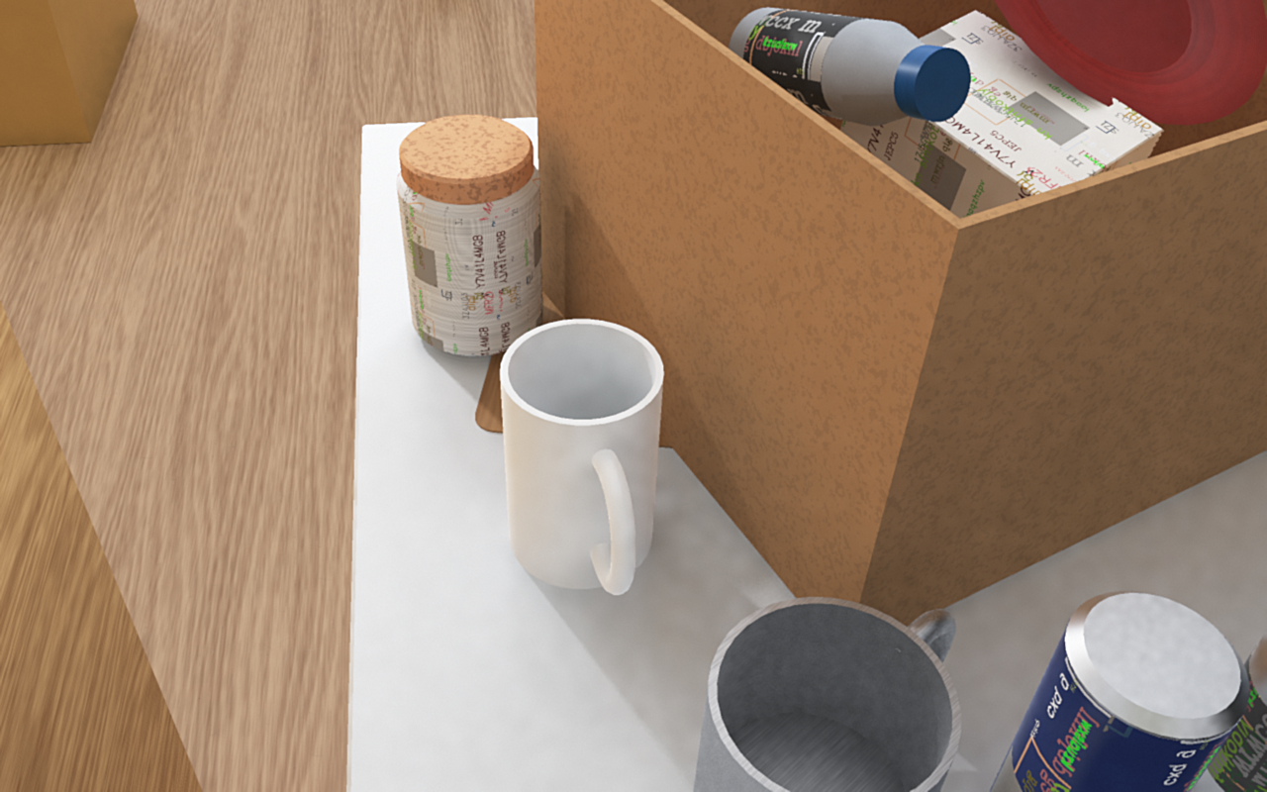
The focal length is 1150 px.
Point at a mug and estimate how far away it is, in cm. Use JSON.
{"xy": [581, 451], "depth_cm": 46.4}
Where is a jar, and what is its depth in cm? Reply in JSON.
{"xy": [471, 233], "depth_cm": 57.8}
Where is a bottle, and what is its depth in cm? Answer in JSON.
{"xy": [853, 65], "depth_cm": 49.2}
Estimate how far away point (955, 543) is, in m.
0.485
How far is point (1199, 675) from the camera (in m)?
0.337
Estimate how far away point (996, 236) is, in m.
0.364
